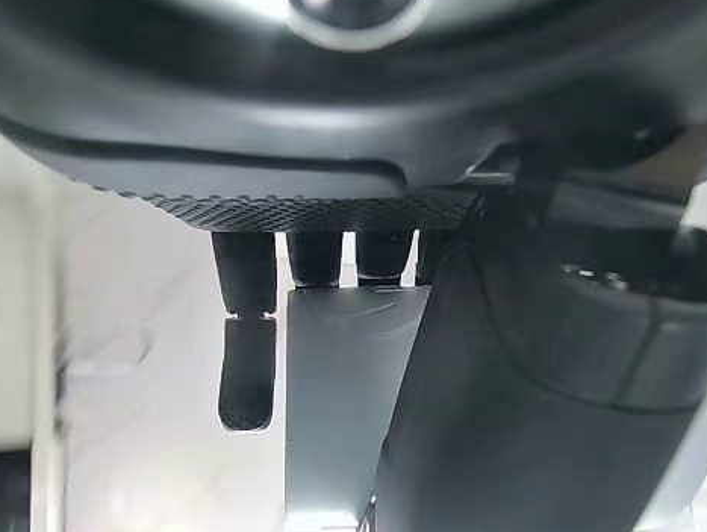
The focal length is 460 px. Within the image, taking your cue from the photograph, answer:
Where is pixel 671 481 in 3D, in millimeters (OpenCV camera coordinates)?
(72, 49, 99)

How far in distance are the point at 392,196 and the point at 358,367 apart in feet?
0.213

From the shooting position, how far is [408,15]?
0.047 m

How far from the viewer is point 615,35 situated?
4.7 cm

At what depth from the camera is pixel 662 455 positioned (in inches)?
2.35

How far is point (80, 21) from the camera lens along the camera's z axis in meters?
0.047

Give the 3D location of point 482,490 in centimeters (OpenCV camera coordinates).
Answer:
(2.0, 3.5, 6.7)

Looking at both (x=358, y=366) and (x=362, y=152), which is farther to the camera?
(x=358, y=366)

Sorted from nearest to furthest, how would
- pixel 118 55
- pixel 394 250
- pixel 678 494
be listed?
1. pixel 118 55
2. pixel 678 494
3. pixel 394 250

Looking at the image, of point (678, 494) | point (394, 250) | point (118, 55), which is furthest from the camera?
point (394, 250)

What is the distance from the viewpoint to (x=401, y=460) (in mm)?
80

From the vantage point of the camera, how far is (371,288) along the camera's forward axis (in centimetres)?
13.6

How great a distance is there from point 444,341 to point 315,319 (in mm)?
61

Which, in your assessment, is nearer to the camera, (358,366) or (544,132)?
(544,132)

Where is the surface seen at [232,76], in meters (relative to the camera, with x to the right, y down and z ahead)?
(-0.013, -0.020, 0.050)

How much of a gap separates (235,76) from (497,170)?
32 millimetres

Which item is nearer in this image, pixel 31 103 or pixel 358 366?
pixel 31 103

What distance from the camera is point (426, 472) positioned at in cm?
7.3

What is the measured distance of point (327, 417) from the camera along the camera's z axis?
0.372 feet

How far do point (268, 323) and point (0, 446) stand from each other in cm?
144.5

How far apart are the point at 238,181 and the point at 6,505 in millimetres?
1525

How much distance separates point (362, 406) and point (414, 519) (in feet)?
0.129

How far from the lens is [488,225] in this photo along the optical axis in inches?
2.47
